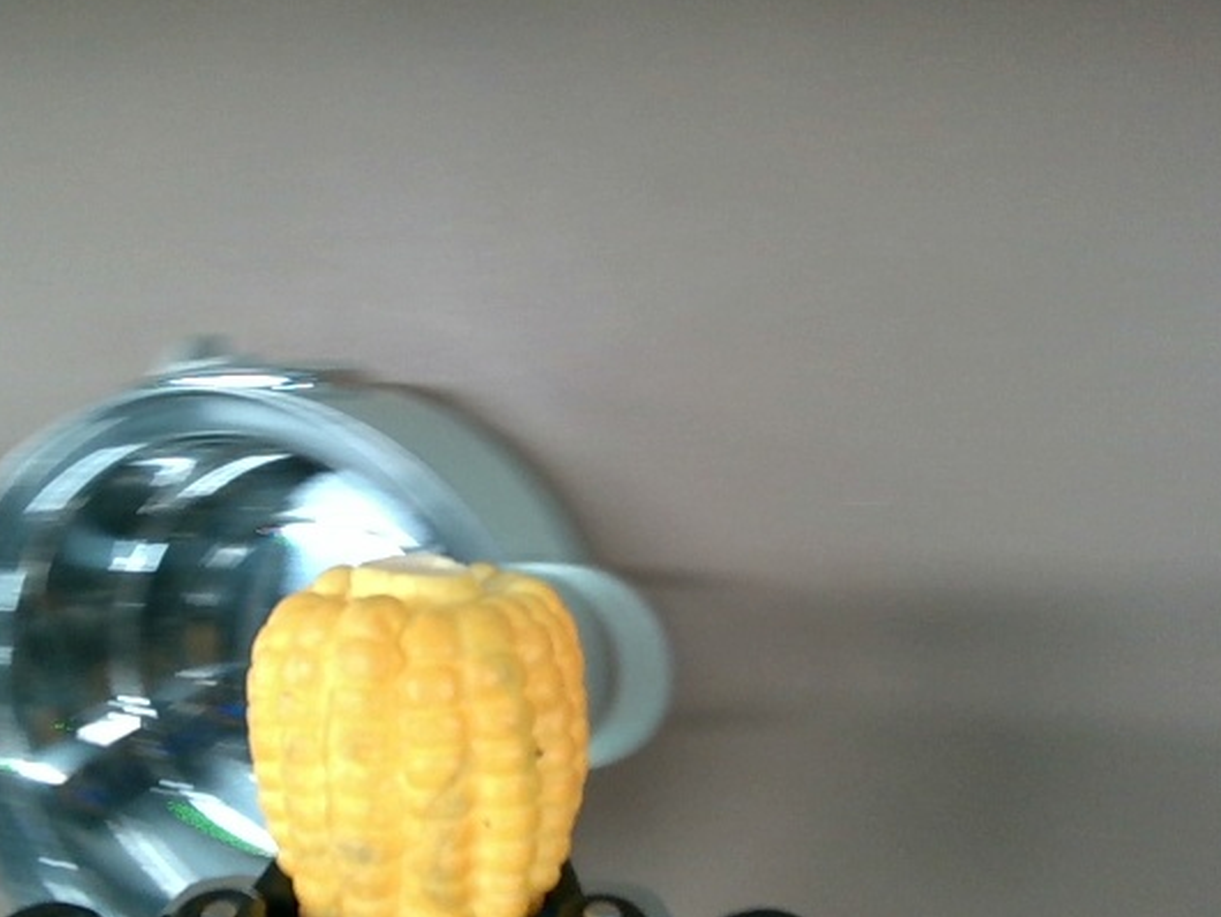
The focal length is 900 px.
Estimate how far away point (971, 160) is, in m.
0.358
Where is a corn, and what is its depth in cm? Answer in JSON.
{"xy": [415, 683], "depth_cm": 12.1}
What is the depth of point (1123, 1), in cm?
34.1
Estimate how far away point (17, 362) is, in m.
0.471
